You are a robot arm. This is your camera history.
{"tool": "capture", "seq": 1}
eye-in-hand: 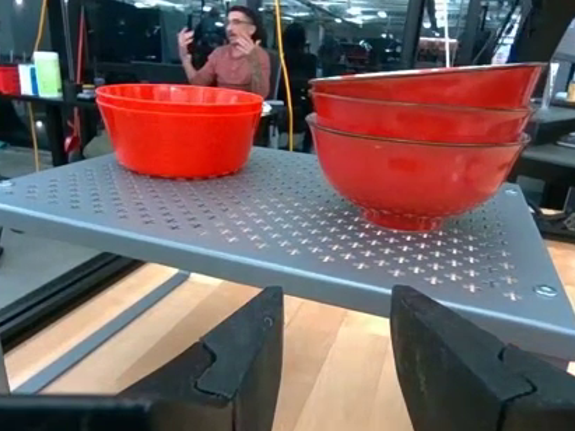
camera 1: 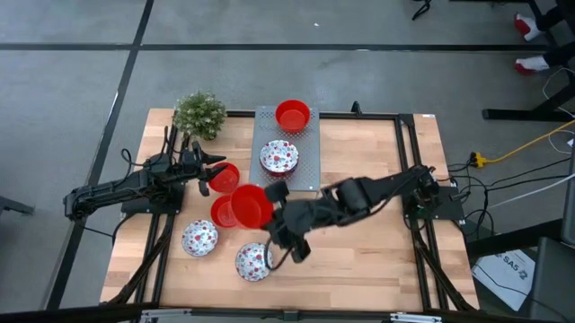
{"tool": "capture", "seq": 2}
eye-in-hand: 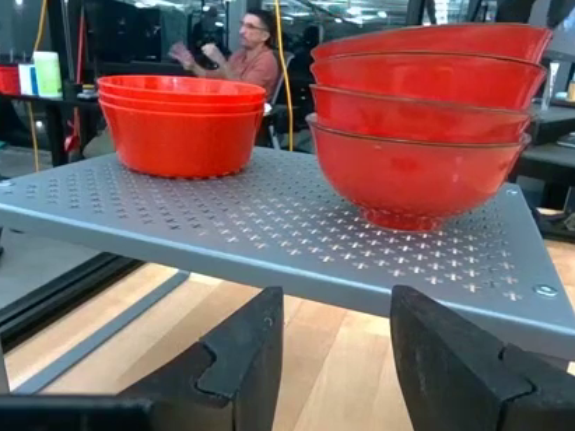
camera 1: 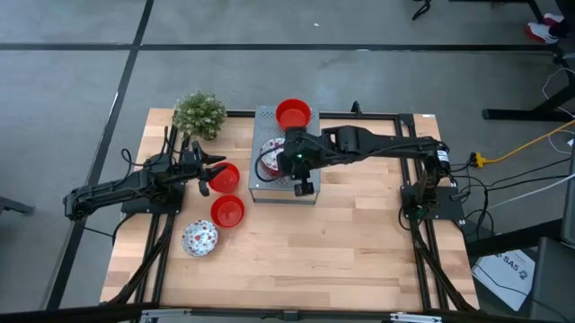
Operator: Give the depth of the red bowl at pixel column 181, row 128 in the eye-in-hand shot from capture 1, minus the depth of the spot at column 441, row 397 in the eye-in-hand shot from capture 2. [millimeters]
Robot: 234 mm.
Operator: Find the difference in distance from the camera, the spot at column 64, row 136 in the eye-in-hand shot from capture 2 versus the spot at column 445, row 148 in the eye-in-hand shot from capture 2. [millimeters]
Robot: 2679 mm.
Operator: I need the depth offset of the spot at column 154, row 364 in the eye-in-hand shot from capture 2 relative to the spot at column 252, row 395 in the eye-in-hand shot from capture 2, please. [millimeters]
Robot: 297 mm.
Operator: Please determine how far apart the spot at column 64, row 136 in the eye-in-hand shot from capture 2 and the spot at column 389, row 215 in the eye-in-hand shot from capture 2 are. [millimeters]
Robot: 3048 mm.
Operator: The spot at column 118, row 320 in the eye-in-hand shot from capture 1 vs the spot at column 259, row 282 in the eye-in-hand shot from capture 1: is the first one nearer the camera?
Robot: No.
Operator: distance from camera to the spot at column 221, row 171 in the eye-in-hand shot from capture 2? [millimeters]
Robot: 340 mm.
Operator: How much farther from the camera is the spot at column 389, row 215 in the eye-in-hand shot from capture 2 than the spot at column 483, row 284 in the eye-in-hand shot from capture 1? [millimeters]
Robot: 55 mm.
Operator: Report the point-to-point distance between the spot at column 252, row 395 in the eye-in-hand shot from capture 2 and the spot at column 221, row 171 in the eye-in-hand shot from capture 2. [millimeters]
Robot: 282 mm.
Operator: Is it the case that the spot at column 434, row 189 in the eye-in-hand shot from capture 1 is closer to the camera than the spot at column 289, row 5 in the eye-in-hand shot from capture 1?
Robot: Yes.
